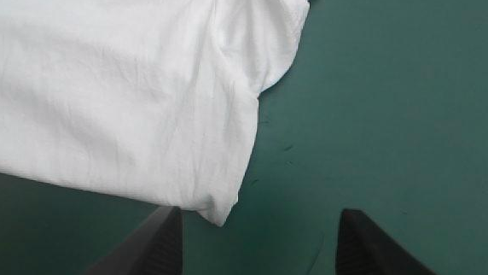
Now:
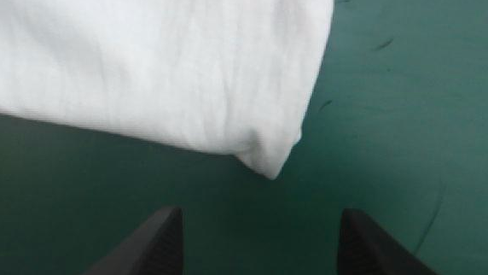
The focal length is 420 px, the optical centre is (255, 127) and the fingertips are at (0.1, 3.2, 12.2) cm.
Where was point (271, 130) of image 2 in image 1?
[221, 195]
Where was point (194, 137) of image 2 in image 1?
[174, 199]
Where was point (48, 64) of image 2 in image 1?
[80, 152]
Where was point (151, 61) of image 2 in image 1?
[148, 153]
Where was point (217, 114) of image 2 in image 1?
[188, 186]
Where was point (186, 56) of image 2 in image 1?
[171, 151]
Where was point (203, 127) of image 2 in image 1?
[180, 193]
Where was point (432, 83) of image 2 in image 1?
[315, 171]
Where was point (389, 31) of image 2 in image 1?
[291, 140]
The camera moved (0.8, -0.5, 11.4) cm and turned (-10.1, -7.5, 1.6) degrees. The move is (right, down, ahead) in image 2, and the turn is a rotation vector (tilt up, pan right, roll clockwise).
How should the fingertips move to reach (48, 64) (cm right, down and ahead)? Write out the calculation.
Same point in image 1: (80, 152)
Lens distortion: small
With the camera's turn undone = (80, 152) rotated by (10.1, 7.5, -1.6) degrees = (141, 82)
Shift in x = 141 - 48 = 93 px
Pixels from centre = 141 - 255 = -114 px
Depth = (focal length · move right - pixels from centre · move ahead) / shift = (420 · 0.8 - (-114) · 11.4) / 93 = (336 - (-1299.6)) / 93 = 1635.6 / 93 = 17.6 cm
Right of the camera = (x - centre x) · depth / focal length = (48 - 255) · 17.6 / 420 = -8.7 cm
Down from the camera = (y - centre y) · depth / focal length = (64 - 127) · 17.6 / 420 = -2.6 cm
Offset = (right, down, depth) - fingertips = (-8.7, -2.6, 17.6) - (0.1, 3.2, 12.2) = (-8.8, -5.8, 5.4) cm
Would the fingertips close on that exact spot? no
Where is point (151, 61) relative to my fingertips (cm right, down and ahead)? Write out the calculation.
Same point in image 1: (148, 153)
Lens distortion: small
With the camera's turn undone = (148, 153) rotated by (10.1, 7.5, -1.6) degrees = (205, 81)
Shift in x = 205 - 151 = 54 px
Pixels from centre = 205 - 255 = -50 px
Depth = (focal length · move right - pixels from centre · move ahead) / shift = (420 · 0.8 - (-50) · 11.4) / 54 = (336 - (-570)) / 54 = 906 / 54 = 16.8 cm
Right of the camera = (x - centre x) · depth / focal length = (151 - 255) · 16.8 / 420 = -4.2 cm
Down from the camera = (y - centre y) · depth / focal length = (61 - 127) · 16.8 / 420 = -2.6 cm
Offset = (right, down, depth) - fingertips = (-4.2, -2.6, 16.8) - (0.1, 3.2, 12.2) = (-4.3, -5.8, 4.6) cm
Would the fingertips close on that exact spot? no
